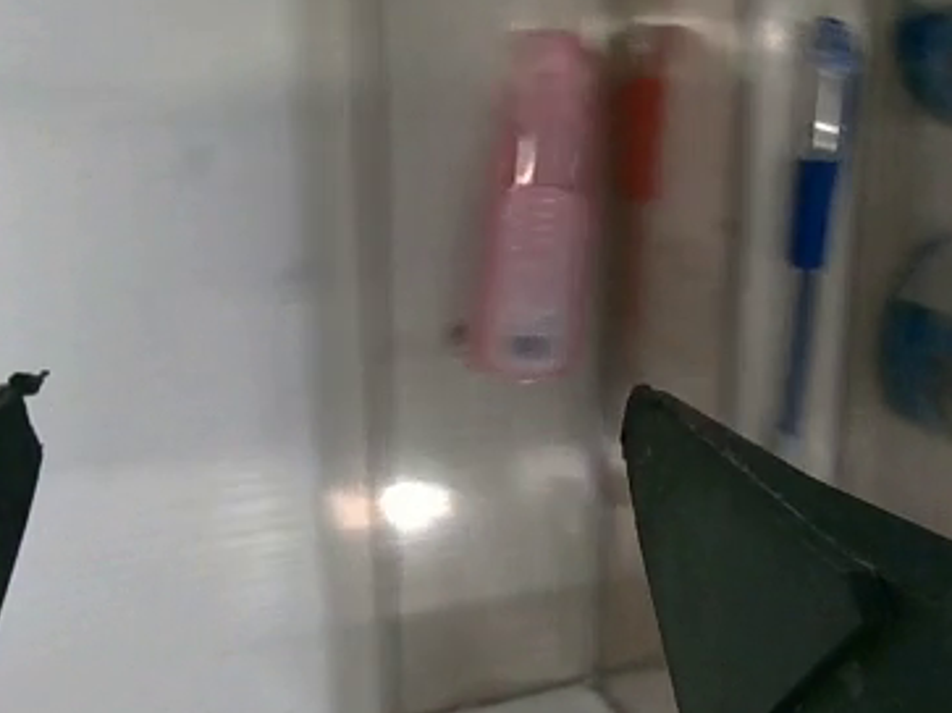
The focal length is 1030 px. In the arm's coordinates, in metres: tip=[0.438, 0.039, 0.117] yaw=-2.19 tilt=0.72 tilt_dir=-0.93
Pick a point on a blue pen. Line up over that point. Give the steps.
Blue pen: at (830, 40)
Spot straight below the gripper: (235, 282)
Error right in the image ≈ 0.158 m
Error up in the image ≈ 0.059 m
Image right, in the arm's axes = (cos(yaw), sin(yaw)) = (cos(-2.19), sin(-2.19)) = (-0.580, -0.814)
Image up, in the arm's axes = (-sin(yaw), cos(yaw)) = (0.814, -0.580)
Move = error right × image right + error up × image up = 0.158 × (-0.580, -0.814) + 0.059 × (0.814, -0.580) = (-0.044, -0.163) m
Goal = tip + move = (0.438, 0.039) + (-0.044, -0.163) = (0.394, -0.124) m
Distance to move = √((-0.044)² + (-0.163)²) = 0.169 m
Lined up before the move (within 0.02 m)? 0.169 ≥ 0.02, so no
